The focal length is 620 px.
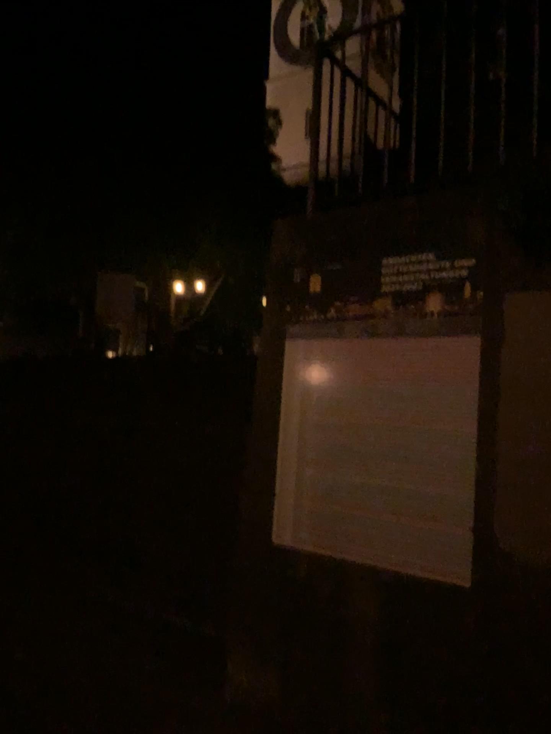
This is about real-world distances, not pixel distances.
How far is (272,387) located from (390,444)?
0.66 meters

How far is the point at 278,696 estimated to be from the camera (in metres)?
2.72

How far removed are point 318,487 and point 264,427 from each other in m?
0.40

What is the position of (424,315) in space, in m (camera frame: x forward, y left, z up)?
(2.46, -0.60, 0.17)

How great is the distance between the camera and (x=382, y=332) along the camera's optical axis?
257 centimetres

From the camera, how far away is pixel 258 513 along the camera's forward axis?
114 inches

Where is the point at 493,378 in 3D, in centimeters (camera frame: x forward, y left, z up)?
(227, -81, -7)

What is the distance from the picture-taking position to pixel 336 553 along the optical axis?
2.61 metres

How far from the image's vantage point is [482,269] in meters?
2.34

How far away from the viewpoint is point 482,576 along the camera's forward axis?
7.33 ft

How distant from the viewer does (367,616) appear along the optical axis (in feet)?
8.14

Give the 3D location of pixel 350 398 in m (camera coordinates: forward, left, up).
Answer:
(2.63, -0.32, -0.17)

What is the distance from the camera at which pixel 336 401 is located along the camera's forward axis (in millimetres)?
2674

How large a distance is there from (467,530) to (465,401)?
476 millimetres

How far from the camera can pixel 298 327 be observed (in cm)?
283
